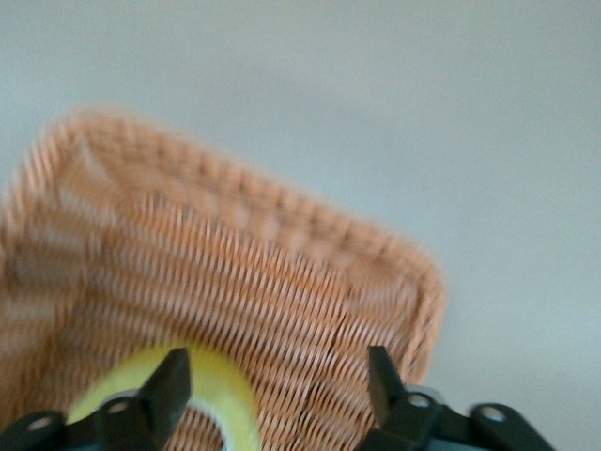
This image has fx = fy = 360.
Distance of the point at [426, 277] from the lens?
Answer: 20.8 cm.
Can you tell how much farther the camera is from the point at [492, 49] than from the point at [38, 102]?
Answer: 6.1 cm.
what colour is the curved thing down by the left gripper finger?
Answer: It's yellow, with a slight green tint.
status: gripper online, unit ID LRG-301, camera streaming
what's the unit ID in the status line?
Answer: The unit ID is LRG-301.
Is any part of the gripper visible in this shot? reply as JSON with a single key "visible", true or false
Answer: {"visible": true}
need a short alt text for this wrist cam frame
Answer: A blurry view of a gripper reaching over a woven basket with a curved object in it.
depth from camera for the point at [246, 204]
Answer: 21.6 cm.
